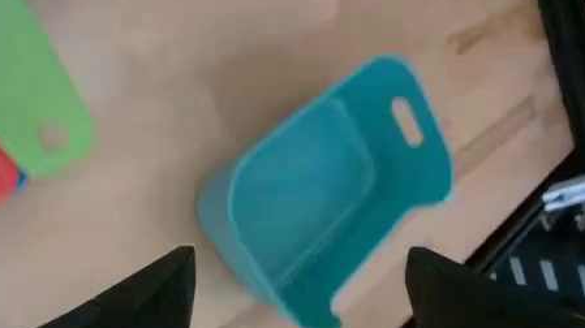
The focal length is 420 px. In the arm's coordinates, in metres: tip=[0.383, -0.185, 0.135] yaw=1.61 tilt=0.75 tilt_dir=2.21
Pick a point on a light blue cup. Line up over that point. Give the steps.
Light blue cup: at (306, 202)
Going straight down, the gripper lands at: (121, 236)
Error right in the image ≈ 0.118 m
Error up in the image ≈ 0.019 m
Image right, in the arm's axes = (cos(yaw), sin(yaw)) = (cos(1.61), sin(1.61)) = (-0.039, 0.999)
Image up, in the arm's axes = (-sin(yaw), cos(yaw)) = (-0.999, -0.039)
Move = error right × image right + error up × image up = 0.118 × (-0.039, 0.999) + 0.019 × (-0.999, -0.039) = (-0.024, 0.117) m
Target = tip + move = (0.383, -0.185) + (-0.024, 0.117) = (0.359, -0.068) m
Distance to move = √((-0.024)² + 0.117²) = 0.119 m
Lined up before the move (within 0.02 m)? 0.119 ≥ 0.02, so no
